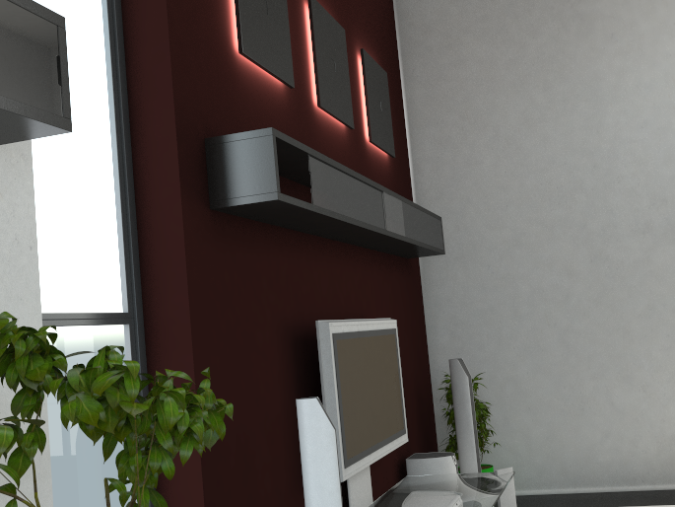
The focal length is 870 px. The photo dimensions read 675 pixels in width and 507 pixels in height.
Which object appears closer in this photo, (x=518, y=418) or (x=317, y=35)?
(x=317, y=35)

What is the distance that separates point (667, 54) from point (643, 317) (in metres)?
2.10

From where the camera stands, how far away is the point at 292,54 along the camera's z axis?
4.88 meters

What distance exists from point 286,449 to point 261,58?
188 centimetres

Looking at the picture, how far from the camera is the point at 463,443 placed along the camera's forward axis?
6.33 m

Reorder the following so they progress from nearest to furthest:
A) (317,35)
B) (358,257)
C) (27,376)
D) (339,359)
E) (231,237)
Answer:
(27,376) → (231,237) → (339,359) → (317,35) → (358,257)

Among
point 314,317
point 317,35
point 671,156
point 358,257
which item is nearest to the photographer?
point 314,317

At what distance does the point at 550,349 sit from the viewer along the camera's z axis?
706 cm

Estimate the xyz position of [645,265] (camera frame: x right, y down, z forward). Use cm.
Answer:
(244, 10, 687)

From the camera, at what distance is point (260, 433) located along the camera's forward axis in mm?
3866

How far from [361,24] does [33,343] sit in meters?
5.20

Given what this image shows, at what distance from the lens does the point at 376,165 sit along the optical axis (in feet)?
21.1

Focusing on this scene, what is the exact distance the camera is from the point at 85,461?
2.98 m

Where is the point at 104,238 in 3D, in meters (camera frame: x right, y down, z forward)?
(-0.86, -0.06, 3.26)

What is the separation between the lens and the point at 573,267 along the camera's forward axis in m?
7.04

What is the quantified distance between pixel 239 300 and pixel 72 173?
1004mm

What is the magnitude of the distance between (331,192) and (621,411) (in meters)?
3.77

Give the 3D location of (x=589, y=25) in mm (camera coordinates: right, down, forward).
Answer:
(2069, -1871, 7125)

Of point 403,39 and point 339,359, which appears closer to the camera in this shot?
point 339,359

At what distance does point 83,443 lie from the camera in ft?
9.79

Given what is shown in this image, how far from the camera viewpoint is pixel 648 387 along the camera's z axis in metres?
6.81

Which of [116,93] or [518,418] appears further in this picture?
[518,418]

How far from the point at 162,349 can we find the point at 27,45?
1.56 meters
